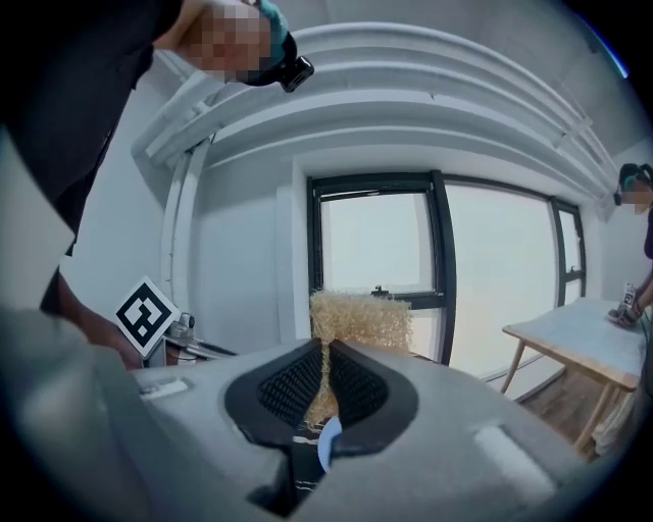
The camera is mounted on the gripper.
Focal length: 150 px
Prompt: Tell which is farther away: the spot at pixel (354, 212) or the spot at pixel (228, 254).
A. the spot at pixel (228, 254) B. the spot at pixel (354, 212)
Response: B.

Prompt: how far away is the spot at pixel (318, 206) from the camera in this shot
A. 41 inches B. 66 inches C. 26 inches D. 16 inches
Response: A.

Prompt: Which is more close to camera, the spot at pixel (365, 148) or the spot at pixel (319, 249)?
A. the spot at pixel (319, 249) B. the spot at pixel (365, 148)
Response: B.

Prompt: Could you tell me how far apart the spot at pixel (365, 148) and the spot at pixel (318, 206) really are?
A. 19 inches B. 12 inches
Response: A.

